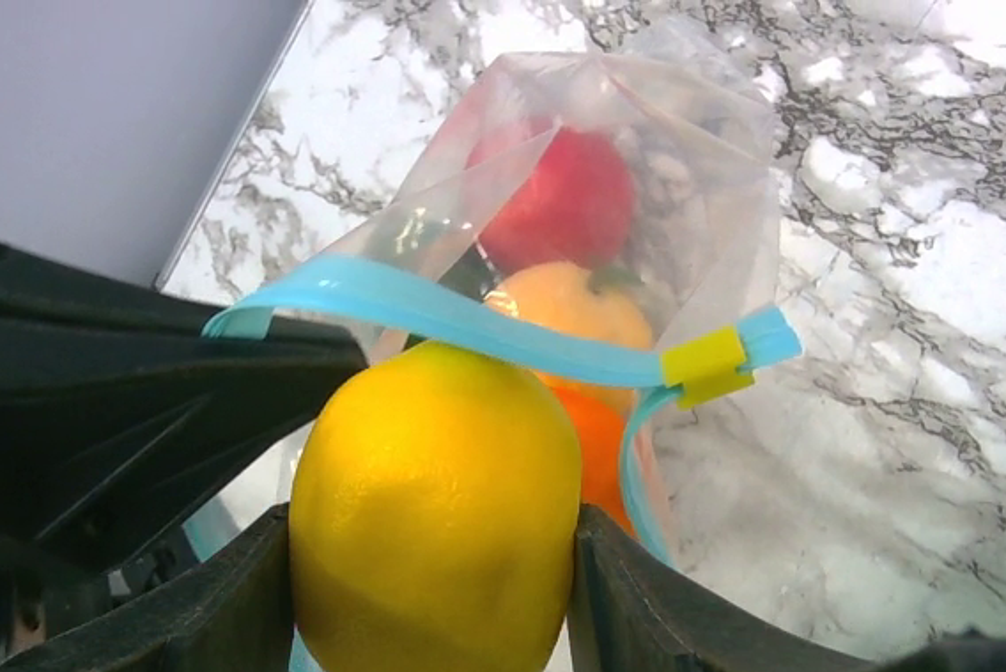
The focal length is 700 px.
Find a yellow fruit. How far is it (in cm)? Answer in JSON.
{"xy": [434, 495], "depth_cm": 11.6}
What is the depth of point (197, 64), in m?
0.524
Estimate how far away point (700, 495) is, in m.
0.308
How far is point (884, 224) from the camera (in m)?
0.277
